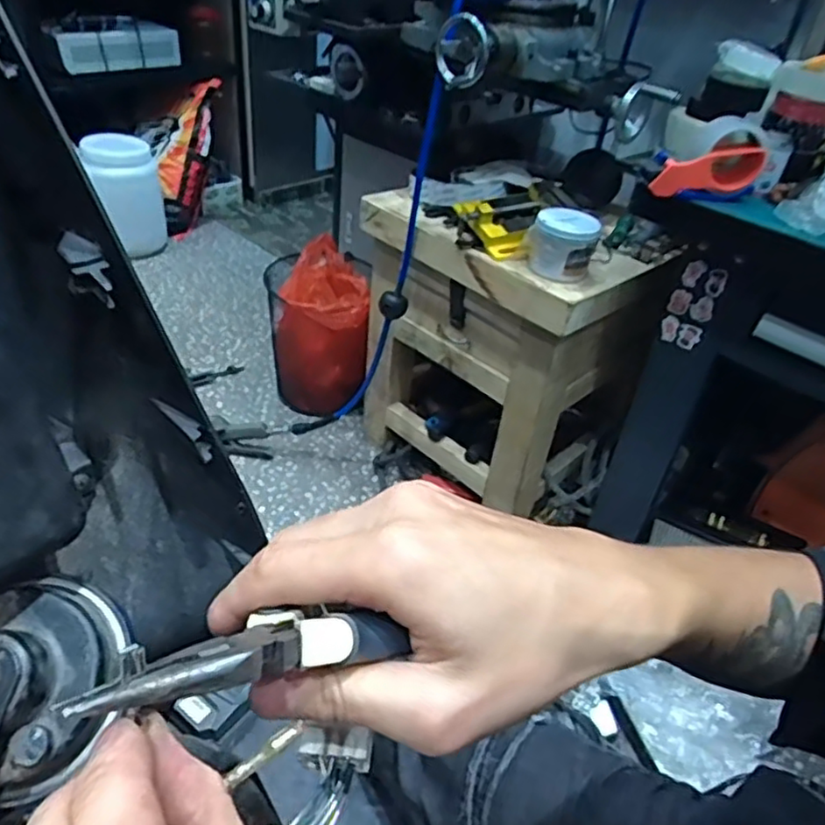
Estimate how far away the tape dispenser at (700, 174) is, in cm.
100.0
